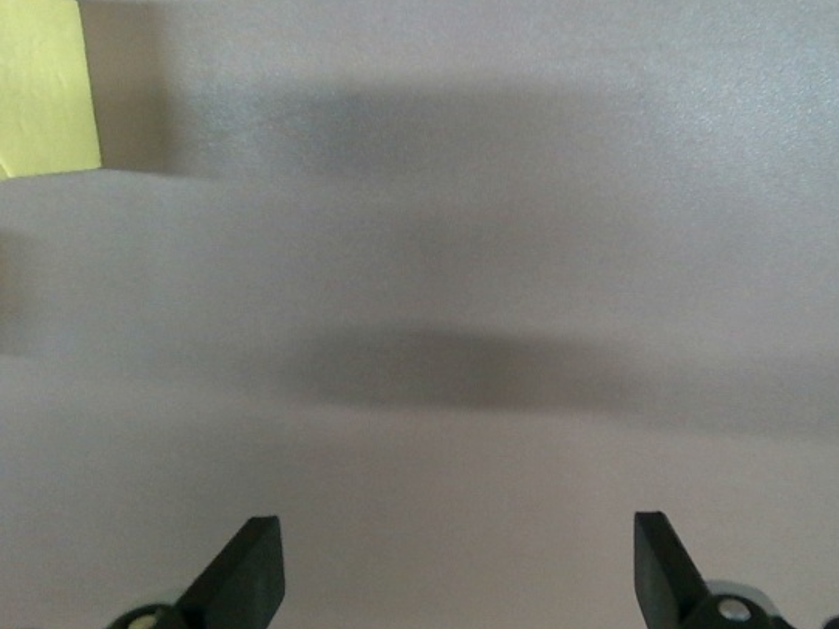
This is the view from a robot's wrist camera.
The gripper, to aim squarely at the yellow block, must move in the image up.
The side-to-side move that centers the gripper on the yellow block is 15.4 centimeters to the left.
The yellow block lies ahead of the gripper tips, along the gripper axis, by 7.1 centimeters.
